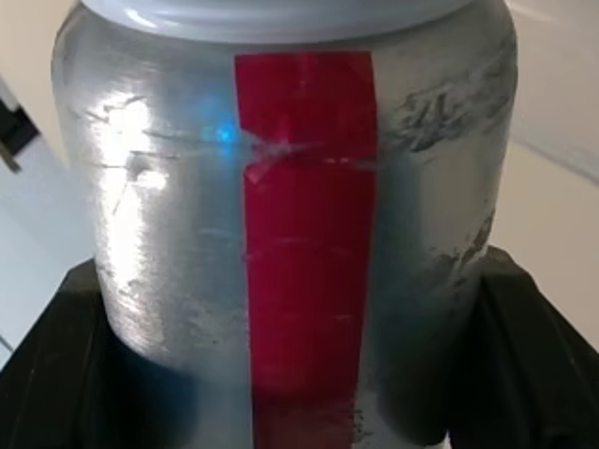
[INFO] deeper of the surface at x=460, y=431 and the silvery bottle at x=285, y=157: The surface at x=460, y=431.
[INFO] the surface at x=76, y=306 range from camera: 9.7 cm.
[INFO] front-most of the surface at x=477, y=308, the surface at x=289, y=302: The surface at x=289, y=302.
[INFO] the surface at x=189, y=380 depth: 8.9 cm.
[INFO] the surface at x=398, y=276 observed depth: 8.2 cm.
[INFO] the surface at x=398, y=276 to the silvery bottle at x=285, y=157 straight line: 2.0 cm.
